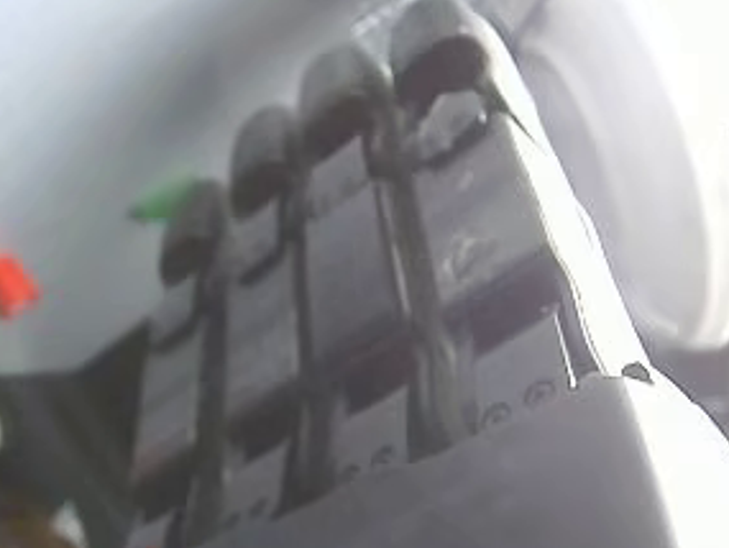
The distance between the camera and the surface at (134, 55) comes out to 39.1 cm.
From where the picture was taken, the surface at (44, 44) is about 33.2 cm away.
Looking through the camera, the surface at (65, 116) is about 39.2 cm away.
